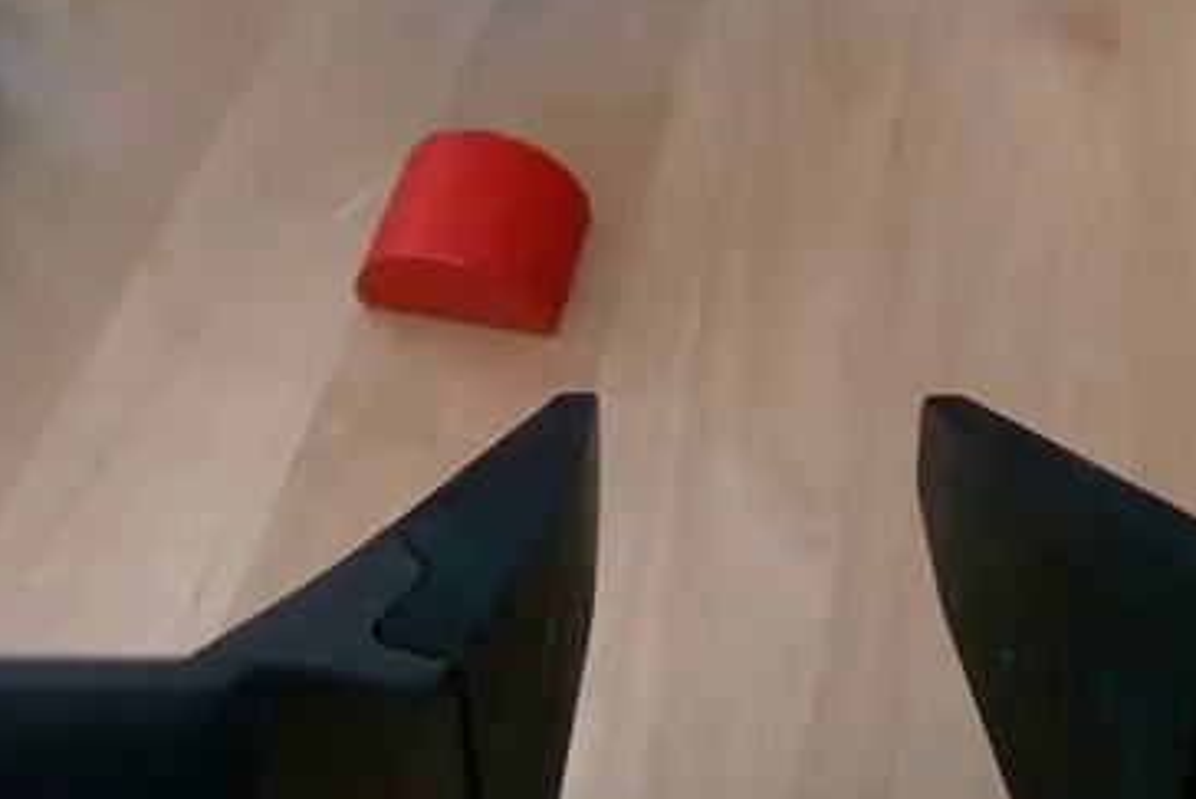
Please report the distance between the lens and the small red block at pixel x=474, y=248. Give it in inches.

7.4 in

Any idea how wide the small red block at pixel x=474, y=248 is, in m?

0.035 m

